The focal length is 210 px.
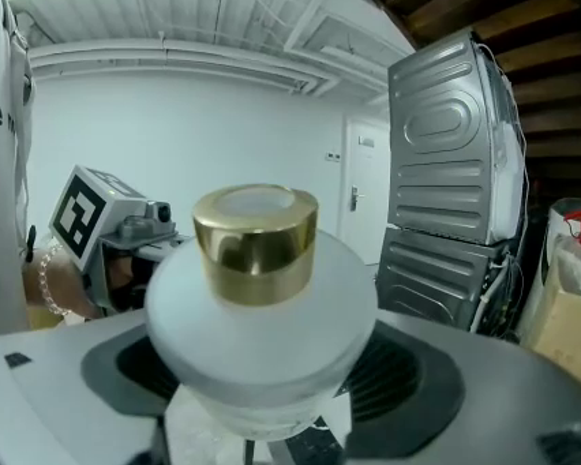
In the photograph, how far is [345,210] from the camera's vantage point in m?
2.680

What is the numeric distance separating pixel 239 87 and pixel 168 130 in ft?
2.852

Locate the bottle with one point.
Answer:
(255, 326)

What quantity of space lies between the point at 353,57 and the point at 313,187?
1446mm

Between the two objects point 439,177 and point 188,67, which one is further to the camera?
point 188,67

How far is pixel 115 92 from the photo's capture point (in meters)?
1.291

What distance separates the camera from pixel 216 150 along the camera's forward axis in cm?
185.1

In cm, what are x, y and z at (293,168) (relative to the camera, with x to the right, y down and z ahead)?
(4.6, -72.1, 225.5)

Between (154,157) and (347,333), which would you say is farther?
(154,157)

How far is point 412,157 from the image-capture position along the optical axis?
0.821m

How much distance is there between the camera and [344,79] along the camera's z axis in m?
2.120

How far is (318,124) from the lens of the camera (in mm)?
2291

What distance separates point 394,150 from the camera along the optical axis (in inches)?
35.43

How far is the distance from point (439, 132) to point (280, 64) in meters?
1.579

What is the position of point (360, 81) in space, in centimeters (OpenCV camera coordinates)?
(86.3, -172.3, 198.4)

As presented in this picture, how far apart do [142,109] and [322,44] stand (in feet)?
6.275

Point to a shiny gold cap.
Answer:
(255, 242)

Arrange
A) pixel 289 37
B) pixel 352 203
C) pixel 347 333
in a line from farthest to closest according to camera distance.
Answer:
pixel 352 203, pixel 289 37, pixel 347 333

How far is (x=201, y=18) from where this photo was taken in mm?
1156
